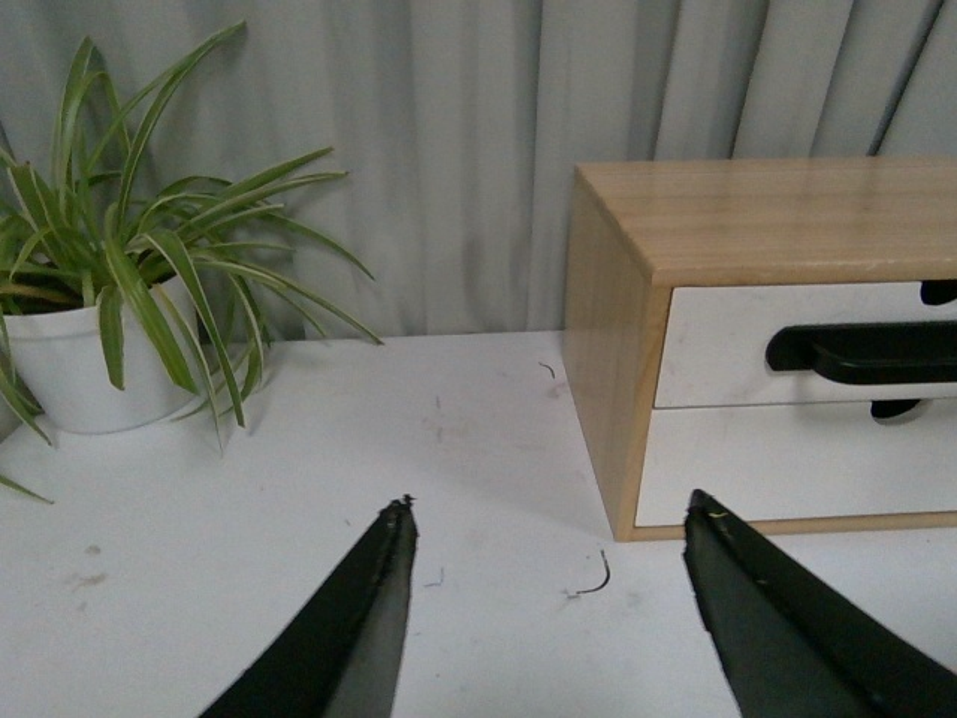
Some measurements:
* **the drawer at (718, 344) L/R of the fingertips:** right
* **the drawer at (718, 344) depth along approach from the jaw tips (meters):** 0.22
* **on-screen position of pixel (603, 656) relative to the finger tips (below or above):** below
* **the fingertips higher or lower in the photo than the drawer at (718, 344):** lower
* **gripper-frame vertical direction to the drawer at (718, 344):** down
